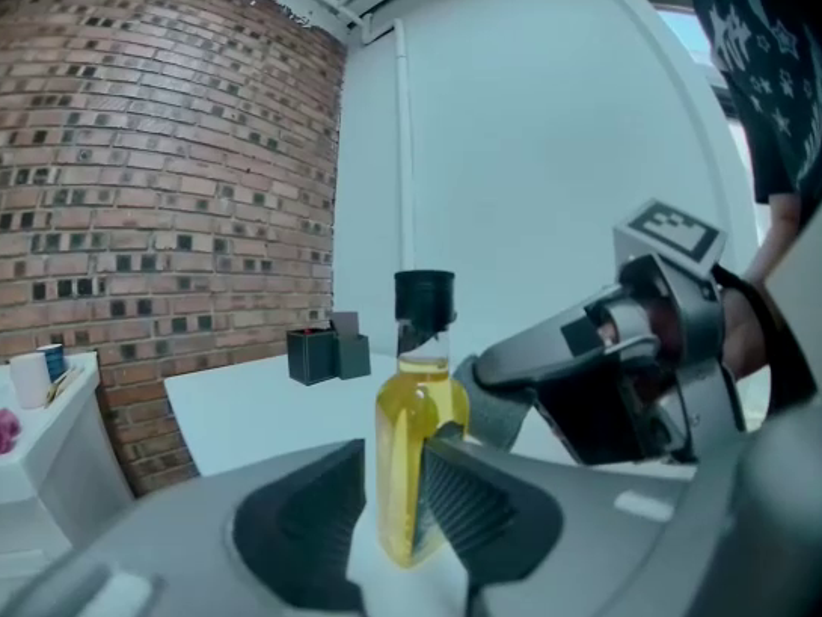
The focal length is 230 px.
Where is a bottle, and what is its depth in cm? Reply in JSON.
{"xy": [421, 397], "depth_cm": 10.5}
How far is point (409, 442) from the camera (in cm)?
10.5
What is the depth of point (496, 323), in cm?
57.3
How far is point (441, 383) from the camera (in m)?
0.110
